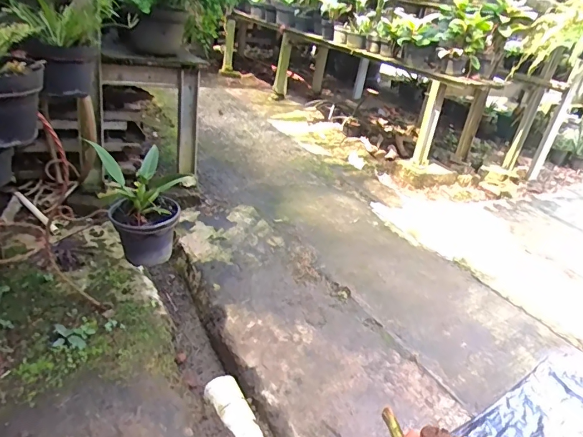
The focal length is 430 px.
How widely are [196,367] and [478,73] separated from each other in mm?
1947

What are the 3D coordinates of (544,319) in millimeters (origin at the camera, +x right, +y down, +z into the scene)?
(862, 345, 1466)

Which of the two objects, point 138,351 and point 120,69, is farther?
point 120,69

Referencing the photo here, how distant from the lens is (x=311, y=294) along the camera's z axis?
140.3 cm

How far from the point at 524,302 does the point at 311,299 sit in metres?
0.790

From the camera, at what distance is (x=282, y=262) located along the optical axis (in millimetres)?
1546

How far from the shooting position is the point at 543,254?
1822 mm

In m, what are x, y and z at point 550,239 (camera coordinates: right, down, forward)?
(1.154, 0.093, 1.920)

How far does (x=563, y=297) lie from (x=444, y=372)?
75.9cm

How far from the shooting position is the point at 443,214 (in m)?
2.103

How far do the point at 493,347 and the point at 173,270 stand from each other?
3.544 ft

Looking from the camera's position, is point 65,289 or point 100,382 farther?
point 65,289

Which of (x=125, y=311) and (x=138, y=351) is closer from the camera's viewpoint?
(x=138, y=351)

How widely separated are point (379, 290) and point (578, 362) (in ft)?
1.996

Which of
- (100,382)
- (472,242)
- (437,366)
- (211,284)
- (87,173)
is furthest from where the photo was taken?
(472,242)

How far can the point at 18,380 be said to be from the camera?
38.10 inches

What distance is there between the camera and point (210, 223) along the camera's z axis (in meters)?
1.710

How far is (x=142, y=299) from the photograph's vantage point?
1274 millimetres

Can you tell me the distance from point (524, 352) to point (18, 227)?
1.626 m

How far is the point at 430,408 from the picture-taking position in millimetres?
1039

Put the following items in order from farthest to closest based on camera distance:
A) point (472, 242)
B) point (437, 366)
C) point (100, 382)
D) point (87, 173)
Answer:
point (472, 242), point (87, 173), point (437, 366), point (100, 382)

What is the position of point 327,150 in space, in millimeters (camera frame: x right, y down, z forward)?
(238, -442, 2817)

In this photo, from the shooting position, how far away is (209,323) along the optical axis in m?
1.300
